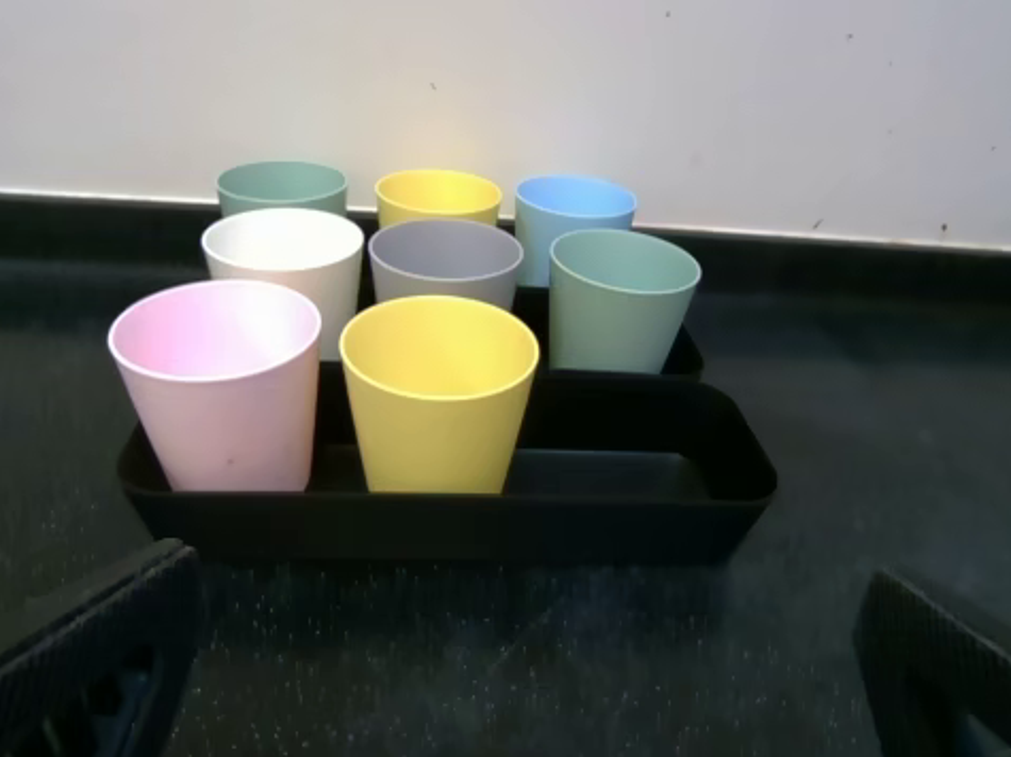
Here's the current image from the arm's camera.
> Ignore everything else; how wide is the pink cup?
6.5 cm
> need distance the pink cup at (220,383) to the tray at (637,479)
19.6 cm
